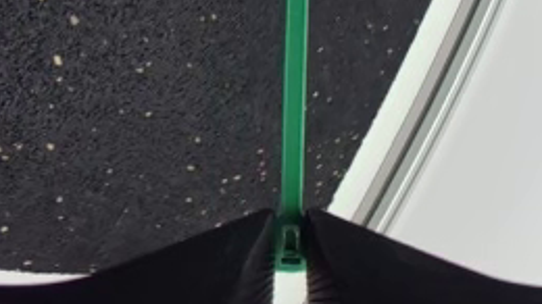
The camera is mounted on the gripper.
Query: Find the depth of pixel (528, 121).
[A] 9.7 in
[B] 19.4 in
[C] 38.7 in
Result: B
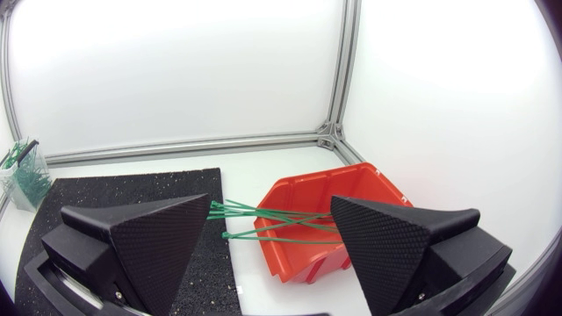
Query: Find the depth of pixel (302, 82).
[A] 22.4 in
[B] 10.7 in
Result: A
